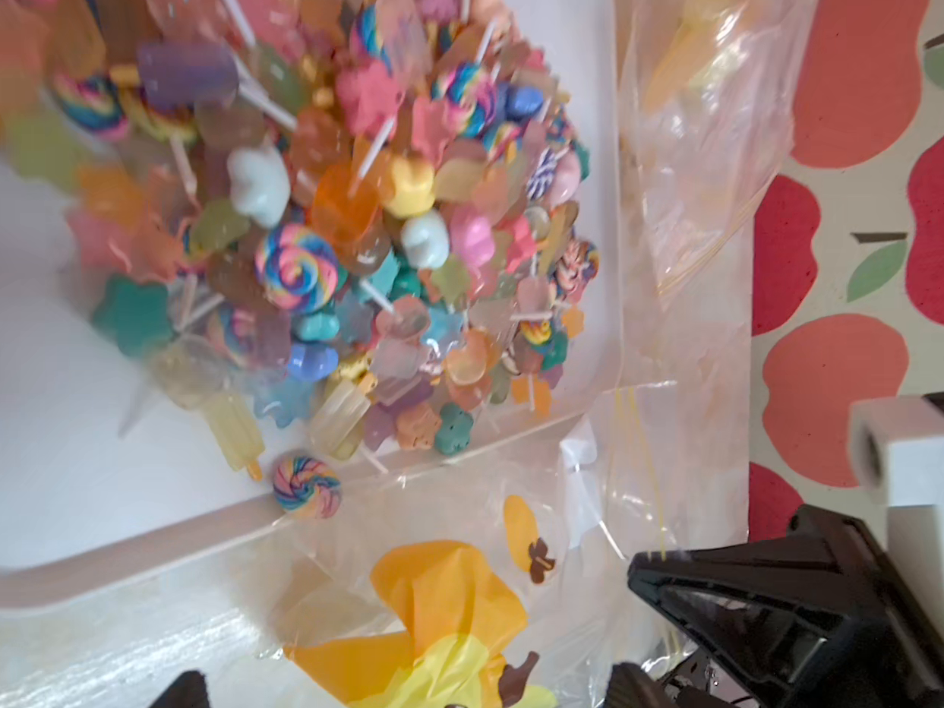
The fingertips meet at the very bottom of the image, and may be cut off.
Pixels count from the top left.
the white tray at (26, 509) side relative to gripper (left/right): Left.
the white tray at (26, 509) approach depth from fingertips: 6.1 centimetres.
